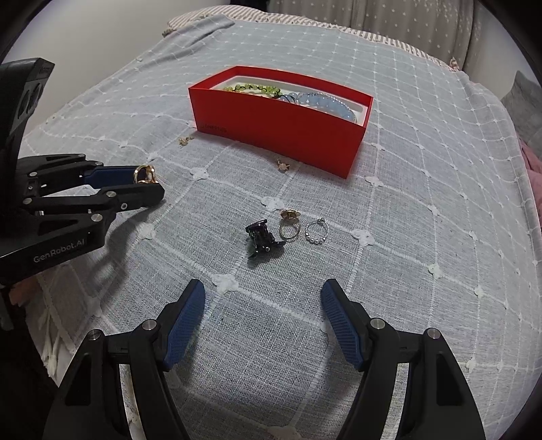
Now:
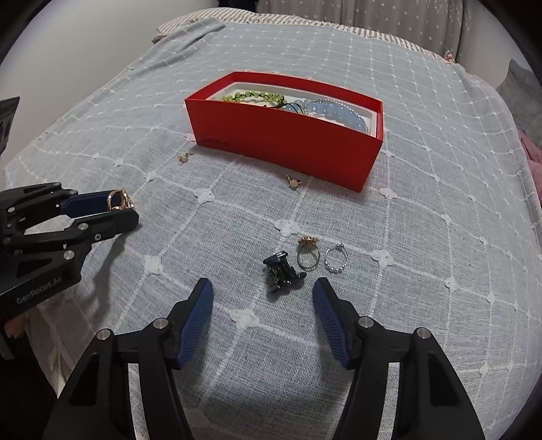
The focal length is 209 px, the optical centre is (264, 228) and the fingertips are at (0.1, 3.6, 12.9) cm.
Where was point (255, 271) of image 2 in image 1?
[239, 240]
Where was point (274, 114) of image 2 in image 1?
[270, 104]
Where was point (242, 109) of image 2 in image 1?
[241, 99]
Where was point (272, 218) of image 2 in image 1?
[259, 195]
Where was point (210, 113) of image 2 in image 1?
[211, 102]
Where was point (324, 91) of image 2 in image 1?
[319, 86]
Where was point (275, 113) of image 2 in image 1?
[270, 103]
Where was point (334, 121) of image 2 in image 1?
[324, 111]
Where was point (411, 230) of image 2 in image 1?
[395, 215]
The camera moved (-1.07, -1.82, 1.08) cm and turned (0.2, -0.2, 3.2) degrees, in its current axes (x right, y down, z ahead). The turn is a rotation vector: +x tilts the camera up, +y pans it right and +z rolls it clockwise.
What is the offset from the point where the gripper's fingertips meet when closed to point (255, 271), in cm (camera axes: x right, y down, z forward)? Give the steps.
Match in image 1: (239, 240)
Lens distortion: small
Corrected for the turn = (239, 240) rotated by (-0.2, 0.2, -3.2) degrees = (240, 242)
Shift in y = 242 - 271 = -29 px
Pixels from centre = 242 - 228 = 14 px
Depth = (focal length * move down - pixels from centre * move ahead) / shift = (209 * (-1.82) - 14 * 1.08) / (-29) = (-380.38 - 15.12) / (-29) = -395.5 / (-29) = 13.6 cm
Right of the camera = (x - centre x) * depth / focal length = (255 - 264) * 13.6 / 209 = -0.6 cm
Down from the camera = (y - centre y) * depth / focal length = (271 - 228) * 13.6 / 209 = 2.8 cm
From the fingertips = (right, down, depth) - fingertips = (-0.6, 2.8, 13.6) - (0.1, 3.6, 12.9) = (-0.7, -0.8, 0.7) cm
Between the fingers? maybe
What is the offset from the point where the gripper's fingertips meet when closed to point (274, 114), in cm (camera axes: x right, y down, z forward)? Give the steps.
Match in image 1: (270, 104)
Lens distortion: too large to triangulate
Estimated depth ~ 14.7 cm
Right of the camera ~ 0.8 cm
Down from the camera ~ -9.1 cm
From the fingertips = (right, down, depth) - fingertips = (0.8, -9.1, 14.7) - (0.1, 3.6, 12.9) = (0.7, -12.7, 1.8) cm
Between the fingers? no
